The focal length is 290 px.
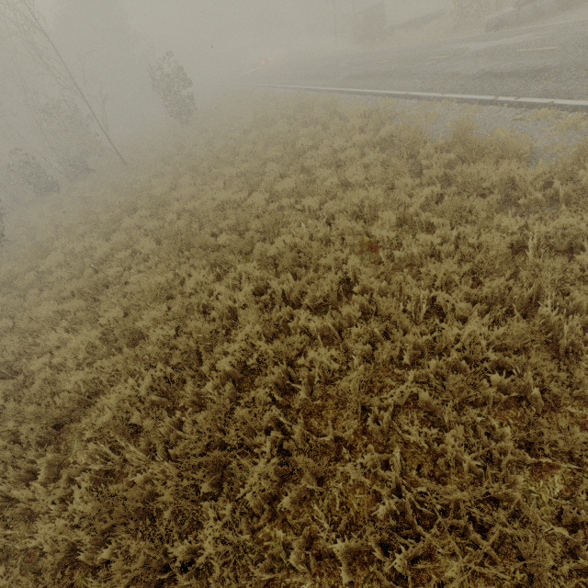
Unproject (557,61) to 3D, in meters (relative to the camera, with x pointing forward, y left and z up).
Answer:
(8.93, -7.99, 7.07)

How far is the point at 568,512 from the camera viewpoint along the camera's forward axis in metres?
2.37

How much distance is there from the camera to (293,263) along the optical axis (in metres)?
6.38

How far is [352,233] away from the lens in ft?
19.5

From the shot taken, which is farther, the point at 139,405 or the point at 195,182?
the point at 195,182

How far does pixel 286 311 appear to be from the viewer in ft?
17.0

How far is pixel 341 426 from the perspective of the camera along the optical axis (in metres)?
3.56

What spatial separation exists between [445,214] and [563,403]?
3585mm

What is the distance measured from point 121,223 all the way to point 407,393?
11264mm

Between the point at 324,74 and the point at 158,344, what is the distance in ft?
78.1

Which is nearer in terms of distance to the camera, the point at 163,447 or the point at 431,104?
the point at 163,447

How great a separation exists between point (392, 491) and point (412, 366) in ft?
5.09

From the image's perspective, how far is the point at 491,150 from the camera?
6301 mm

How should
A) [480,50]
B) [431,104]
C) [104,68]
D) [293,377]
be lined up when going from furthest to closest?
[104,68], [480,50], [431,104], [293,377]

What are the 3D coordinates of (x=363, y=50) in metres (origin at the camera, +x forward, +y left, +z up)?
(25.88, -6.10, 21.39)

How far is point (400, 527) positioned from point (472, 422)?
1.32 meters

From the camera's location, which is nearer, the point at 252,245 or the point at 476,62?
the point at 252,245

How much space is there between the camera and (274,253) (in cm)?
665

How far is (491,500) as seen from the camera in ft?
9.05

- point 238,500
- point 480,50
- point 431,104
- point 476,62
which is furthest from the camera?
point 480,50

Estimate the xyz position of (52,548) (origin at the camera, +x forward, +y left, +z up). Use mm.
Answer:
(3350, 2748, -2894)

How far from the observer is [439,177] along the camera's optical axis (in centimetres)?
648

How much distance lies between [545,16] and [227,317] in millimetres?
21244
